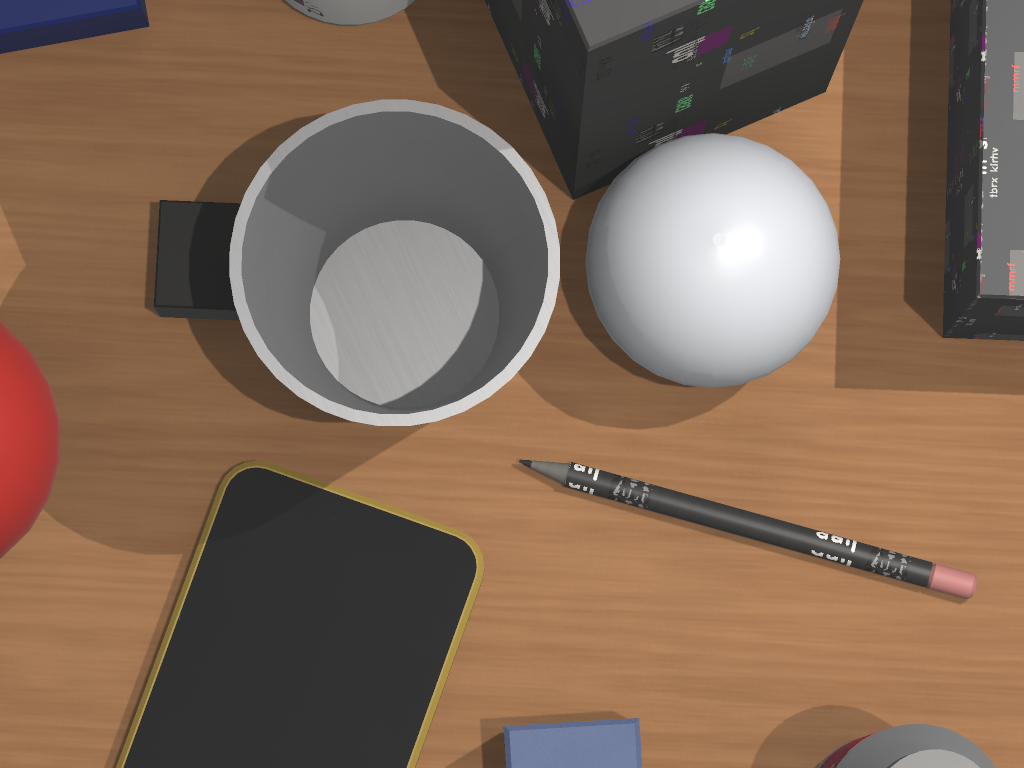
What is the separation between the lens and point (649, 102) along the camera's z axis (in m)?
0.926

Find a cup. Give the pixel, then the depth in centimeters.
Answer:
[394, 262], 101.5 centimeters

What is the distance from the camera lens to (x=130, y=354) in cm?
101.6

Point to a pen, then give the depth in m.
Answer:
(759,527), 1.003 m

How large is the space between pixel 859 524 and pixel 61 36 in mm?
253

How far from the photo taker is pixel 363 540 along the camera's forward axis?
1001mm

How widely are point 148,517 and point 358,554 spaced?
0.058 m

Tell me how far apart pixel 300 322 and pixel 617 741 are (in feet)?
0.460

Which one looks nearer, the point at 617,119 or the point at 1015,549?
the point at 617,119

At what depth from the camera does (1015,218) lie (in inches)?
37.20

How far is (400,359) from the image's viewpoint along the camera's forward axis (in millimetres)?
1012

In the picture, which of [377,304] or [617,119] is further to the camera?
[377,304]

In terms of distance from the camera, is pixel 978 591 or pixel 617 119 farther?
pixel 978 591

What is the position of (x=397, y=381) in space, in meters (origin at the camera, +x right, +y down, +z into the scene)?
(-0.031, -0.001, 1.011)

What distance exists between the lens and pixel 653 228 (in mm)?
957

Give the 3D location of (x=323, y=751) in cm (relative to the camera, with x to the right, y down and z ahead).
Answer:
(-5.0, 9.7, 99.4)

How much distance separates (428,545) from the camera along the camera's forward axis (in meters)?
1.001

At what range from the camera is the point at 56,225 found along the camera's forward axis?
1.020 meters

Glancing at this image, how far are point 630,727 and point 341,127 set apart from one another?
172 mm
